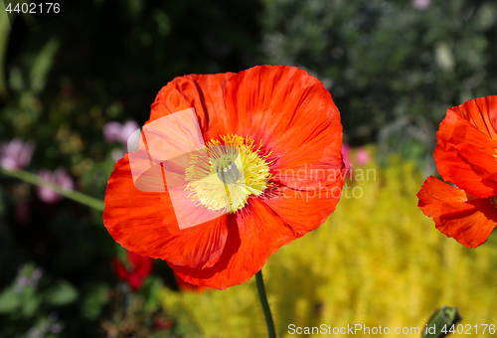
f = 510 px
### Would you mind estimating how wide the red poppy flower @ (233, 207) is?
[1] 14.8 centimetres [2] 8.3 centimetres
2

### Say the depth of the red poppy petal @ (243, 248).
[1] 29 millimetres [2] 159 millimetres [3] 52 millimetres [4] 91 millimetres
2

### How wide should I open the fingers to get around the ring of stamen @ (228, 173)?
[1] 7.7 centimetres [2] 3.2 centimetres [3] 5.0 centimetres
2

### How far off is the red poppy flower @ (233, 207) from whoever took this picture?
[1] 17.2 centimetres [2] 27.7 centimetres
1

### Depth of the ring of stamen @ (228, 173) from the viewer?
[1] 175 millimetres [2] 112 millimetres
1

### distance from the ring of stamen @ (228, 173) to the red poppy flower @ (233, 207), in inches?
0.5 inches

